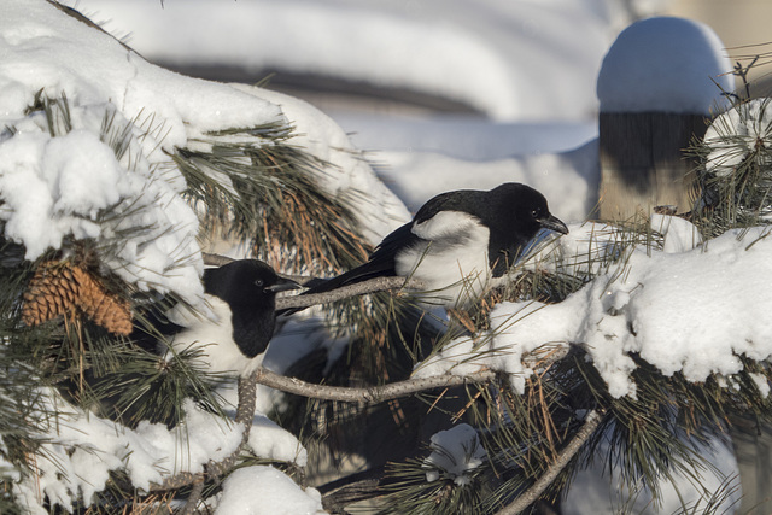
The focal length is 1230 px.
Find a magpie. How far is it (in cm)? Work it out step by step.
Location: (458, 243)
Opposite edges: (287, 310), (548, 211)
Size in the image = √((548 − 287)² + (310 − 211)²) = 279 px
Actual size ≈ 28.8 cm
Distance from the camera = focal length × actual size / size in the image = 1230 × 28.8 / 279 = 127.0 cm
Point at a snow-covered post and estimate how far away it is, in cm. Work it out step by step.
Location: (655, 111)
Opposite edges: (629, 217), (682, 19)
Size in the image = √((682 − 629)² + (217 − 19)²) = 205 px
Actual size ≈ 26.5 cm
Distance from the camera = focal length × actual size / size in the image = 1230 × 26.5 / 205 = 159.0 cm
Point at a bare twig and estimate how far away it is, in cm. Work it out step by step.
Location: (368, 392)
Opposite edges: (259, 382), (493, 378)
Size in the image = √((493 − 259)² + (382 − 378)²) = 234 px
Actual size ≈ 19.9 cm
Distance from the camera = focal length × actual size / size in the image = 1230 × 19.9 / 234 = 104.6 cm
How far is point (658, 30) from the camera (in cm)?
164.8
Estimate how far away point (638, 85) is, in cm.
158.0
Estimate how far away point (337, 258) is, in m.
1.334
